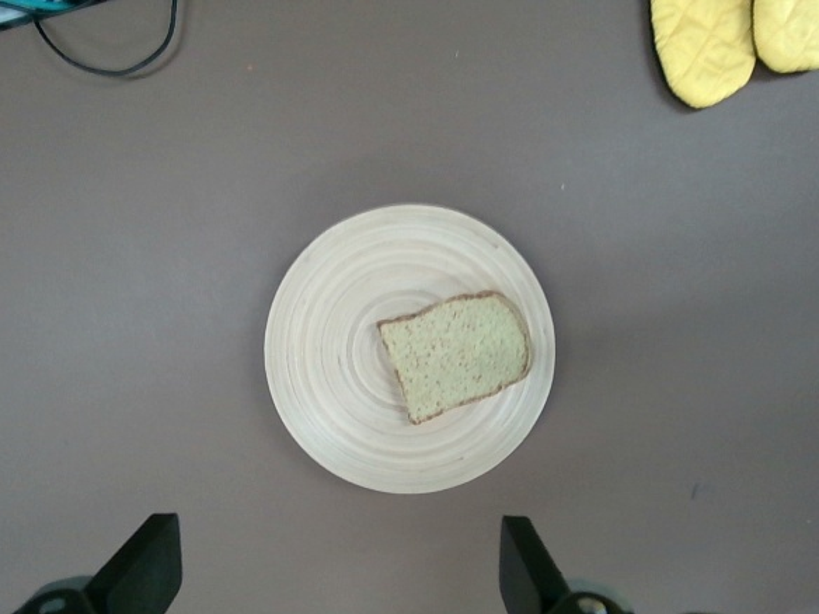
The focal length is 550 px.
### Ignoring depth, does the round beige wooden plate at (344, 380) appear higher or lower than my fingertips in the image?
Higher

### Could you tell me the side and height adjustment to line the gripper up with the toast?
Right: 0.10 meters, up: 0.01 meters

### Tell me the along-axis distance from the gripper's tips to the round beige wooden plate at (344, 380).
0.43 meters

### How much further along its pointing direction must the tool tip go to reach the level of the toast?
0.41 meters

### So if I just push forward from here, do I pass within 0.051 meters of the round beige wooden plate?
Yes

